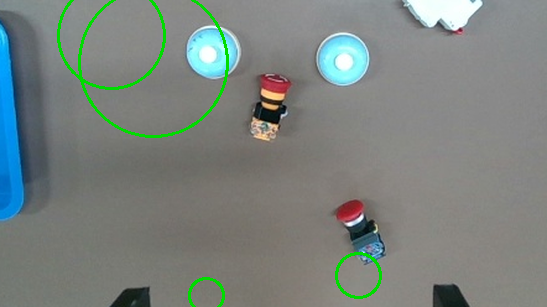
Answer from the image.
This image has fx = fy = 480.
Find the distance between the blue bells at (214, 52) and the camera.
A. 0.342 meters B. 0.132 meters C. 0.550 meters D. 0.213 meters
C.
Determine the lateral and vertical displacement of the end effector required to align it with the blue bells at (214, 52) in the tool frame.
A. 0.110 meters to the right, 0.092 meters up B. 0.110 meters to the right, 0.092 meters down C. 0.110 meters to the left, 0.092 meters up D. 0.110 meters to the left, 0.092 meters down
C.
